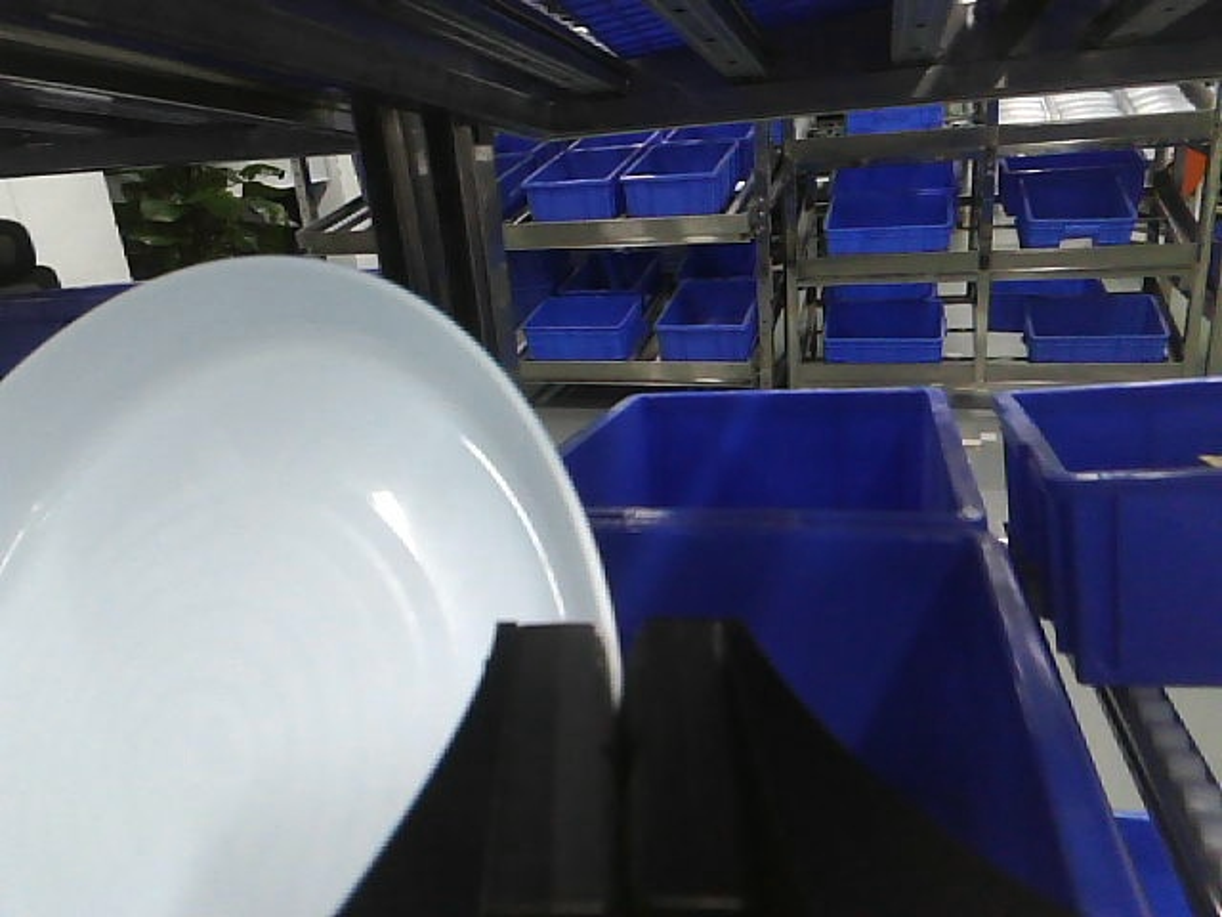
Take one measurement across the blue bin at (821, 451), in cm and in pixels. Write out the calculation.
Real size ≈ 37.6 cm
Edges: (576, 439), (965, 458)
Size in pixels = √((965 − 576)² + (458 − 439)²) = 389 px
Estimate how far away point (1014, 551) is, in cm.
92.1
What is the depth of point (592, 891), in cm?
7.5
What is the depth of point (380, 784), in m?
0.166
